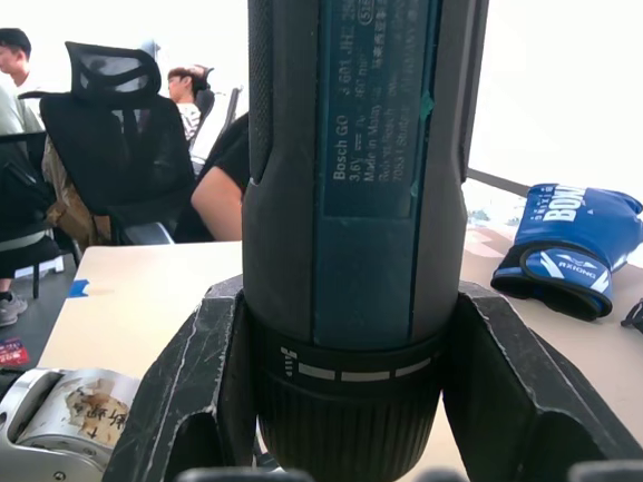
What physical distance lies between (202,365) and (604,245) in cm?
64.4

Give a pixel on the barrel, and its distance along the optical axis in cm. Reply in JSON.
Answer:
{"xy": [351, 195], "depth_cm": 6.1}

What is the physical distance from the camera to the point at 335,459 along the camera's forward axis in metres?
0.078

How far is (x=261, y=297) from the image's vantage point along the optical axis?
7.1 centimetres

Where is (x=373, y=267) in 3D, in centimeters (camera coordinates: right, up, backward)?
(0.8, -0.4, -6.4)

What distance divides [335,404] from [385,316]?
18mm

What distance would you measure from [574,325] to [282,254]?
1.722 ft

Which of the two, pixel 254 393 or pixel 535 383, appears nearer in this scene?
pixel 535 383

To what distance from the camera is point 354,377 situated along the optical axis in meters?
0.069

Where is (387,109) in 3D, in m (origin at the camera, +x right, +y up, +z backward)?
(0.009, 0.018, -0.059)

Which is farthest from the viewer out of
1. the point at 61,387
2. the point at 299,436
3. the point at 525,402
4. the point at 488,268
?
the point at 488,268

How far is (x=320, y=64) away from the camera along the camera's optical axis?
5.8 centimetres

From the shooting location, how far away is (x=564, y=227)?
594 millimetres

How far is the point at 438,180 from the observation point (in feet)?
0.206

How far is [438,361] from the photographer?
0.076 m

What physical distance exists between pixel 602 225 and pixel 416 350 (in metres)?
0.631

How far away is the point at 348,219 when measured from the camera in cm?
6.2

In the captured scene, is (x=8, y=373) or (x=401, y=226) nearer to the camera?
(x=401, y=226)
